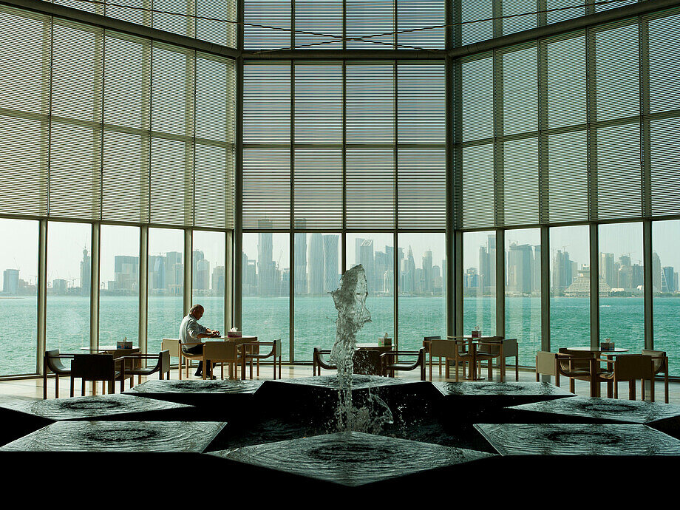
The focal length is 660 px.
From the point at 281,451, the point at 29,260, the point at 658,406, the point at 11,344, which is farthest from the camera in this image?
the point at 11,344

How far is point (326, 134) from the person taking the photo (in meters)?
11.0

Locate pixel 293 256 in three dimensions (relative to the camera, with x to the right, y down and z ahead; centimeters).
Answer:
(-77, 3, 1097)

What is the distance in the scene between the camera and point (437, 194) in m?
10.9

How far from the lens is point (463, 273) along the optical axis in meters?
10.9

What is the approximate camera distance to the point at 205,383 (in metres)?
5.24

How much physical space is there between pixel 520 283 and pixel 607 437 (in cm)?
745

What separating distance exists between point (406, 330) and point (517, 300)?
17.3 meters

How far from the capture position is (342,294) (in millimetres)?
6948

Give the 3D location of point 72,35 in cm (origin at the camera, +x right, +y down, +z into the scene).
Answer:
(-389, -319, 968)

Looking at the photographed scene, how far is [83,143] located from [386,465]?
8.40 meters

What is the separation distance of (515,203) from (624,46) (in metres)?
2.71

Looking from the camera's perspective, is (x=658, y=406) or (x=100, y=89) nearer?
(x=658, y=406)

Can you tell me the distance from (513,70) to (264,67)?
407cm

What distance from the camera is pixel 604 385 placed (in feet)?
29.3

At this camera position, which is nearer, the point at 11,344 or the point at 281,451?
the point at 281,451

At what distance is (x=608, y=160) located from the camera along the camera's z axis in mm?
9538

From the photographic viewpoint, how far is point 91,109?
9734 mm

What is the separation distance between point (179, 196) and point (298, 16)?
3.66 m

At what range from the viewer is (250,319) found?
11.4 metres

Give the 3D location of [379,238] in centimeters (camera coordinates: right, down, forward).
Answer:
(66, -28, 1099)

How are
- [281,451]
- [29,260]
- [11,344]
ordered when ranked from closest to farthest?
[281,451], [29,260], [11,344]

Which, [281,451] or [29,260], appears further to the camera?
[29,260]
